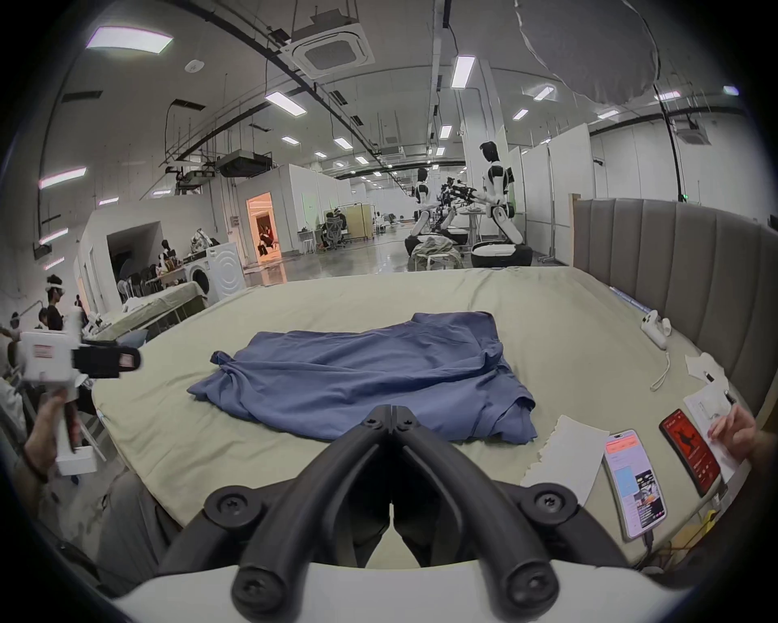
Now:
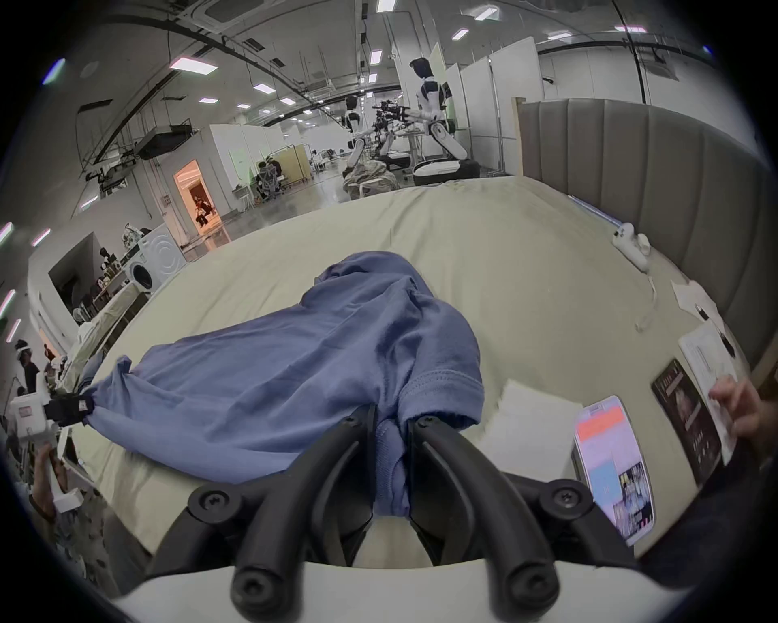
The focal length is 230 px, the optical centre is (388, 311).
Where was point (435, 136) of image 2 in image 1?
[496, 218]
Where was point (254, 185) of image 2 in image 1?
[319, 232]
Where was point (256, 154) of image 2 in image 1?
[325, 203]
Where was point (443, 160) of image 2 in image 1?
[500, 243]
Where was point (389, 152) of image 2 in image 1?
[449, 227]
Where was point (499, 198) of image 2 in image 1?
[553, 287]
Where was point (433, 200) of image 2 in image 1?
[499, 284]
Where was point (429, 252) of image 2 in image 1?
[500, 326]
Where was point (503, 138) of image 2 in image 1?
[555, 225]
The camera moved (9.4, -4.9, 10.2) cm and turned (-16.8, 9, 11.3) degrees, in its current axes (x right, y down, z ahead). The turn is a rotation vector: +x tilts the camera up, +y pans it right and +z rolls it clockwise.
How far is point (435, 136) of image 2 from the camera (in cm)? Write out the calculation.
Same point in image 1: (496, 218)
Lens distortion: too large to triangulate
Estimated depth ≈ 191.2 cm
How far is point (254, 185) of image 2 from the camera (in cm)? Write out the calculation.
Same point in image 1: (319, 232)
Lens distortion: too large to triangulate
Estimated depth ≈ 551.2 cm
